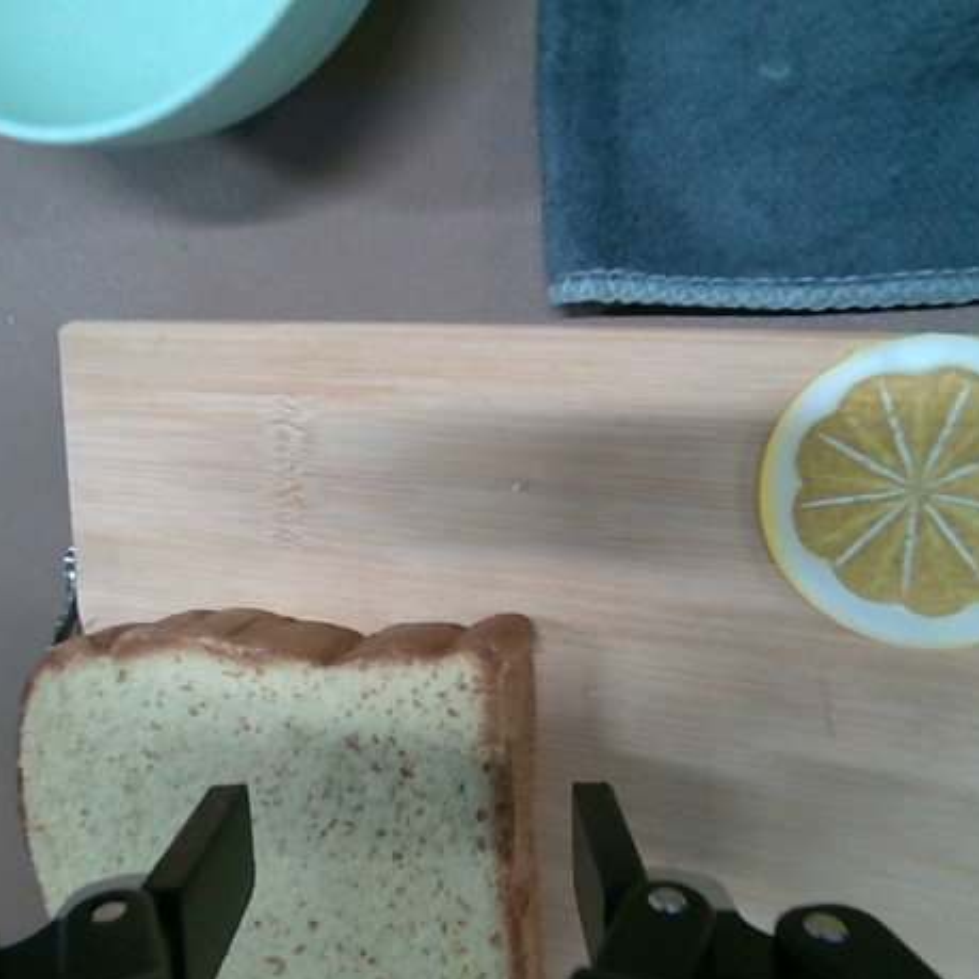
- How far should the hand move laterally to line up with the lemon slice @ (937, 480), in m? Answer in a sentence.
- Lining my fingers up with the lemon slice @ (937, 480) takes a sideways move of 0.097 metres right.
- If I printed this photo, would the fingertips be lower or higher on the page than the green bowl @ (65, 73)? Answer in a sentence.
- In the photo, the fingertips appear lower than the green bowl @ (65, 73).
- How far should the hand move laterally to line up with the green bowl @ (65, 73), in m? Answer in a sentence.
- Lining my fingers up with the green bowl @ (65, 73) takes a sideways move of 0.078 metres left.
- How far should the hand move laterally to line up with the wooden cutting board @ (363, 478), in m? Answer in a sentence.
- Lining my fingers up with the wooden cutting board @ (363, 478) takes a sideways move of 0.013 metres left.
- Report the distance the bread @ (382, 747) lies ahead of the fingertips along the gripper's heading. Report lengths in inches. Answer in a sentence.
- Measured along the approach axis, the fingertips are short of the bread @ (382, 747) by 0.8 inches.
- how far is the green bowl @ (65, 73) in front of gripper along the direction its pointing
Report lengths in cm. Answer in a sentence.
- Measured along the approach axis, the fingertips are short of the green bowl @ (65, 73) by 3.6 centimetres.
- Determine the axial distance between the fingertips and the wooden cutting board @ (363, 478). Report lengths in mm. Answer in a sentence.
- Measured along the approach axis, the fingertips are short of the wooden cutting board @ (363, 478) by 37 millimetres.
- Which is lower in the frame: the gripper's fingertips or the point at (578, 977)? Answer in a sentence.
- In the frame, the point at (578, 977) appears lower than the gripper's fingertips.
